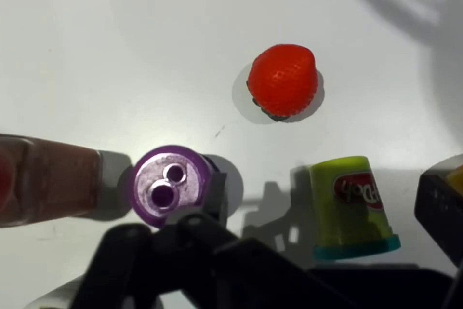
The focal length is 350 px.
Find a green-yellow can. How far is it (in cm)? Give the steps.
Location: (354, 231)
Opposite edges: (343, 157), (358, 256)
Span in pixels = sqrt((358 - 343)^2 + (256 - 157)^2) = 100 px
Physical span ≈ 5.7 cm
Depth = focal length * physical span / span in pixels = 350 * 5.7 / 100 = 19.9 cm
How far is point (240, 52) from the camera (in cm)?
25.3
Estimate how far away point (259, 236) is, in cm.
24.0
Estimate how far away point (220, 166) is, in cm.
24.5
